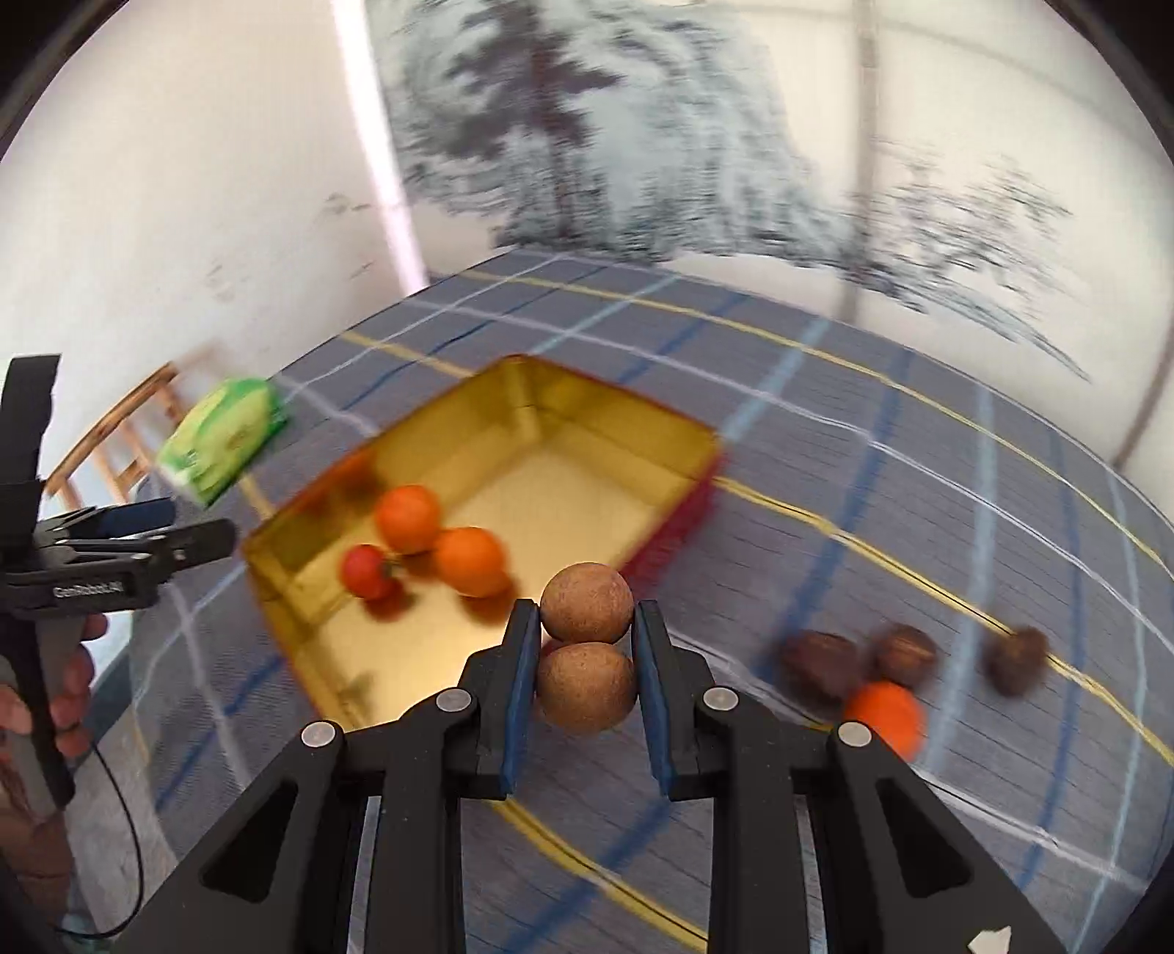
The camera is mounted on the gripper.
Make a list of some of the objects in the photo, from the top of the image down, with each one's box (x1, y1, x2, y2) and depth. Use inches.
- gold rectangular box: [244, 356, 721, 729], 11.6 in
- green plastic package: [157, 379, 288, 506], 12.0 in
- orange fruit: [374, 485, 442, 554], 9.2 in
- orange fruit: [434, 527, 511, 598], 8.3 in
- red fruit: [339, 544, 402, 601], 8.6 in
- dark brown fruit: [871, 624, 939, 691], 6.3 in
- dark brown fruit: [780, 630, 864, 704], 6.3 in
- orange fruit: [843, 681, 925, 762], 5.4 in

